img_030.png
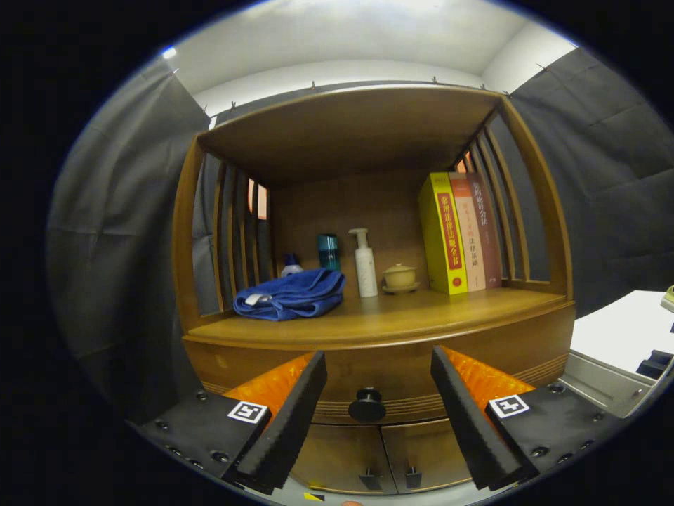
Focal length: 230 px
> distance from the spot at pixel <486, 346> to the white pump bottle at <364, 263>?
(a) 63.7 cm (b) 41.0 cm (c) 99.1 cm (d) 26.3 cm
b
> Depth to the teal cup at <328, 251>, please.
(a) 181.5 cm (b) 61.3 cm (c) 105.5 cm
b
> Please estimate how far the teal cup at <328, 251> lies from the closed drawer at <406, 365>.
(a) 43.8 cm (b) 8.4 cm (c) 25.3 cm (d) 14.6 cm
a
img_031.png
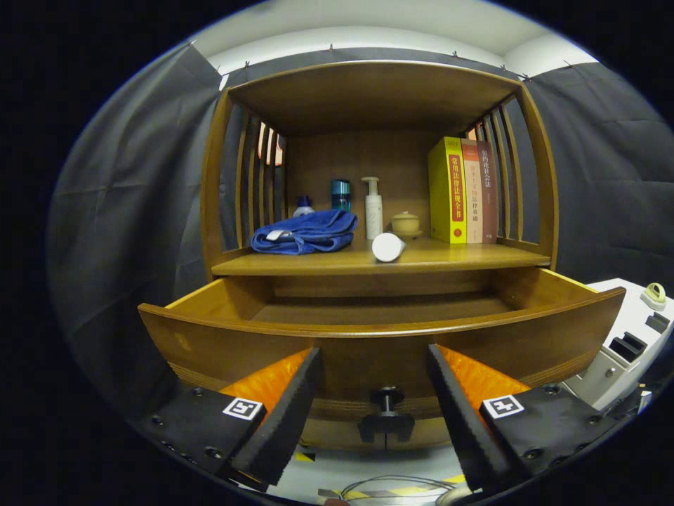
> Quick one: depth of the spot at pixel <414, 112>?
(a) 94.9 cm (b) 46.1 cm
b
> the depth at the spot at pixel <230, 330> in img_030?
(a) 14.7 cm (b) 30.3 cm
b
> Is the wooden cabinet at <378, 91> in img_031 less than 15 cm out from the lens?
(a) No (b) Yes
a
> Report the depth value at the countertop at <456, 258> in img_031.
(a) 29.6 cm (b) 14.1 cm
a
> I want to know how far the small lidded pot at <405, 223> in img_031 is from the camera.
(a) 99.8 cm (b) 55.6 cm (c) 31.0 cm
b
